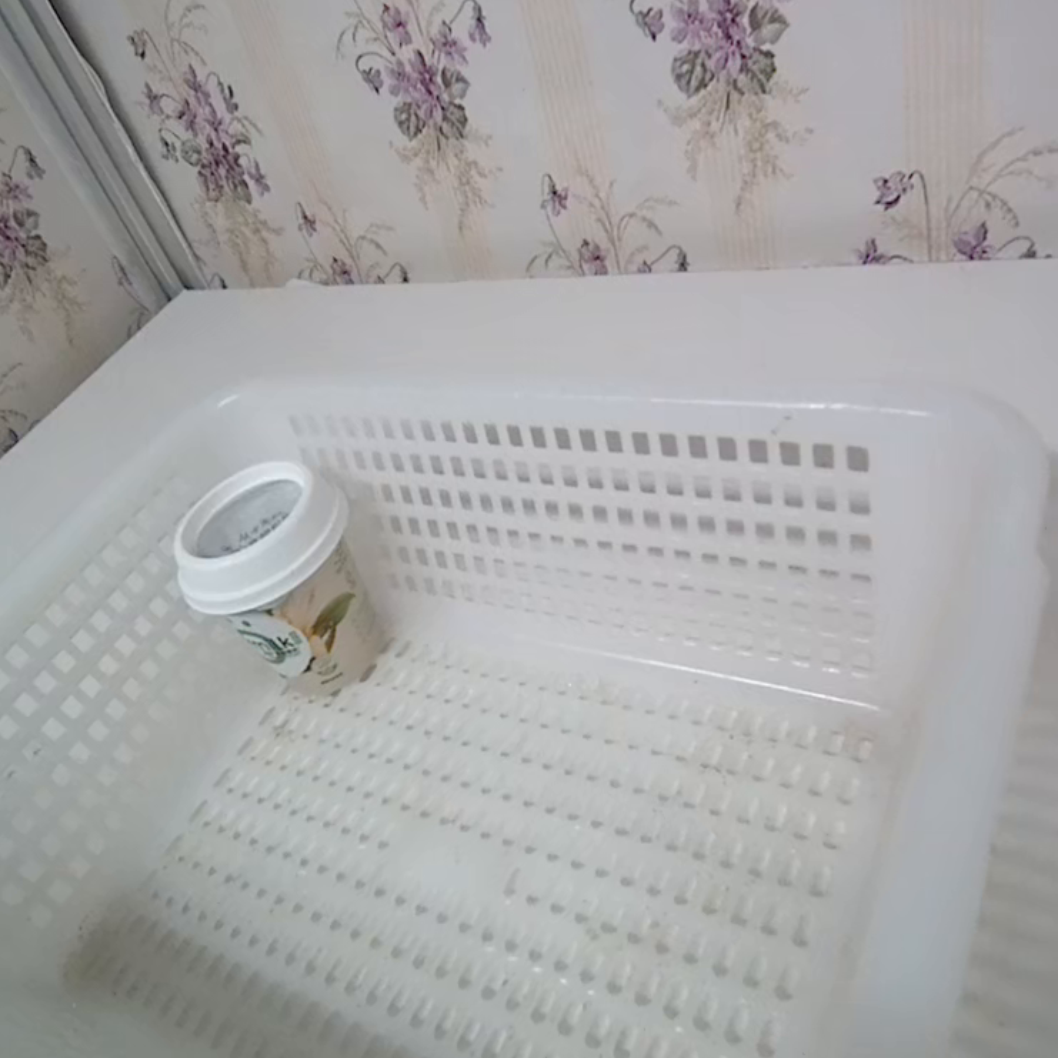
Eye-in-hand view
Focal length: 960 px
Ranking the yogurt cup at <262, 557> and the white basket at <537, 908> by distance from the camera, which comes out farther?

yogurt cup

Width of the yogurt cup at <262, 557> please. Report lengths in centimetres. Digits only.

6.7

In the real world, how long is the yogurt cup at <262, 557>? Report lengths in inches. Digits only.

3.8

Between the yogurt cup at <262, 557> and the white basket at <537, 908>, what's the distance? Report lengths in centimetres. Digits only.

16.3

